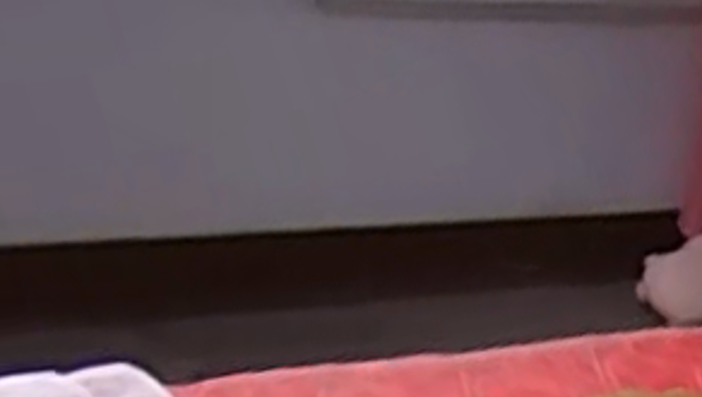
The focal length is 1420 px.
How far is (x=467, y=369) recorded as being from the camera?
1402mm

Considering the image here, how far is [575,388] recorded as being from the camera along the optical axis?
1.415m

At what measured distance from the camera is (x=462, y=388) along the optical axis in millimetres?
1345

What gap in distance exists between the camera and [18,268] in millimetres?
2568

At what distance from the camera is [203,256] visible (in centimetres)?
266.8

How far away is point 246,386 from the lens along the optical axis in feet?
4.198

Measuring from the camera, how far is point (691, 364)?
1.474 meters
